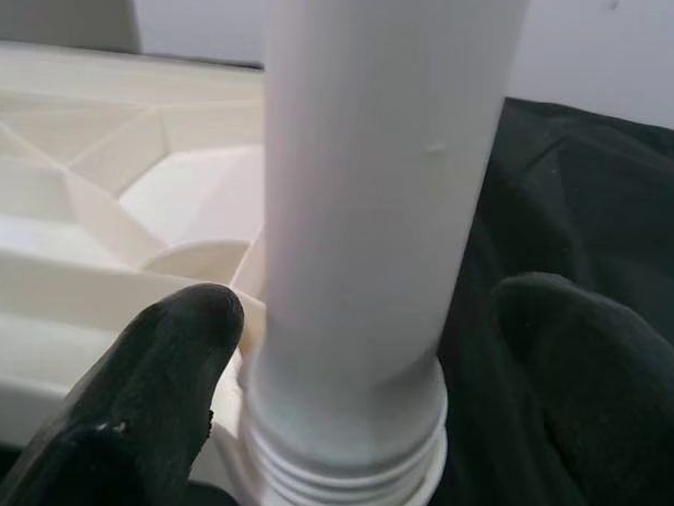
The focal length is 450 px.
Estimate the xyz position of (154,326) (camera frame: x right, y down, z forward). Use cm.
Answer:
(-2.9, 1.2, 7.2)

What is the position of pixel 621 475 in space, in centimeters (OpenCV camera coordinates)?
(4.0, 3.2, 6.4)

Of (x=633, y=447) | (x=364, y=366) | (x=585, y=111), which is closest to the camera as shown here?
(x=633, y=447)

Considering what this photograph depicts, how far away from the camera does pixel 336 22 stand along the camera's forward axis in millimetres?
57

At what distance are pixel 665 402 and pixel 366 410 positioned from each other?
5.3cm

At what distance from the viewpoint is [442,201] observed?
71 mm

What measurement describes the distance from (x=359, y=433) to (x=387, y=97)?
70 millimetres

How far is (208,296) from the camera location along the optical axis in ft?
0.283

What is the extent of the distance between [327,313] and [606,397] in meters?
0.045

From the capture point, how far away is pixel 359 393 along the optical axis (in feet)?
0.303

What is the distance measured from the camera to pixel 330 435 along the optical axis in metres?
0.096

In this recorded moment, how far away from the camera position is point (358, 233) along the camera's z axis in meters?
0.070

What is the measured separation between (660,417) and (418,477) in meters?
0.060

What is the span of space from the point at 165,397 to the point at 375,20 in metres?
0.058

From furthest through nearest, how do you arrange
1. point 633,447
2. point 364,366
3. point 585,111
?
point 585,111
point 364,366
point 633,447

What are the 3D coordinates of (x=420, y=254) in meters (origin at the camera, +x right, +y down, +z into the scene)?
(0.014, 0.000, 0.075)

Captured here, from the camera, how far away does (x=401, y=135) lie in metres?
0.063

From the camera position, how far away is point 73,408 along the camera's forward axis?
2.29 inches

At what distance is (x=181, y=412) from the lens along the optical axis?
0.066 metres

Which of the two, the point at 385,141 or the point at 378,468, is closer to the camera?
the point at 385,141

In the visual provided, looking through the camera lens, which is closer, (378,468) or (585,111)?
(378,468)
